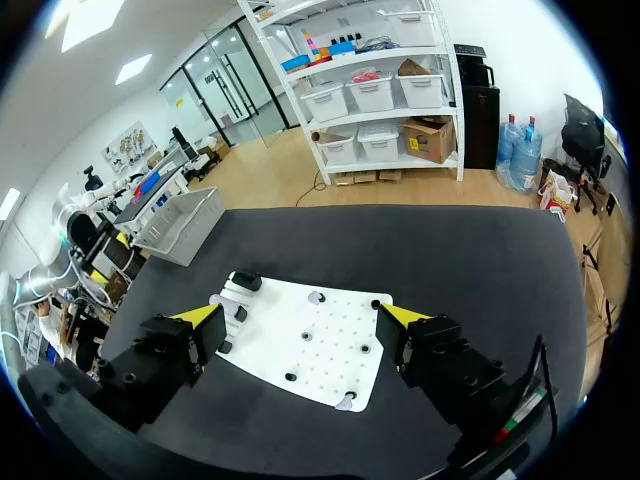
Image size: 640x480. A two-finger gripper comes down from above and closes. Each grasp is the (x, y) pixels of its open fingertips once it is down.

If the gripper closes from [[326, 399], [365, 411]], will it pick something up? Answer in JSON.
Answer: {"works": true}

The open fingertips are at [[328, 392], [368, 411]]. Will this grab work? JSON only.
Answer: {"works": true}

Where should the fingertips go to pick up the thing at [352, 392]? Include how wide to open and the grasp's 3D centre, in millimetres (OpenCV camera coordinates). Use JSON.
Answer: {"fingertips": [[334, 394], [363, 406]], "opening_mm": 39, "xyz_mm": [46, 189, 180]}

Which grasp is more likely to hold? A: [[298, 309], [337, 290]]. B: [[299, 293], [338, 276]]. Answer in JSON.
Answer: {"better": "A", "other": "misses"}

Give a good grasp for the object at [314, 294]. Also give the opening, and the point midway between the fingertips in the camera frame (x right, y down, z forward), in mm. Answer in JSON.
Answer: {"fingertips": [[302, 313], [331, 285]], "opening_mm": 59, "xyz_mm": [14, 94, 290]}

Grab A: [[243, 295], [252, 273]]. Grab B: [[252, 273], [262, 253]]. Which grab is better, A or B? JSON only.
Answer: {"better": "A", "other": "misses"}

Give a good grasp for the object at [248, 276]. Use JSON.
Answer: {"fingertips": [[233, 285], [268, 284]]}

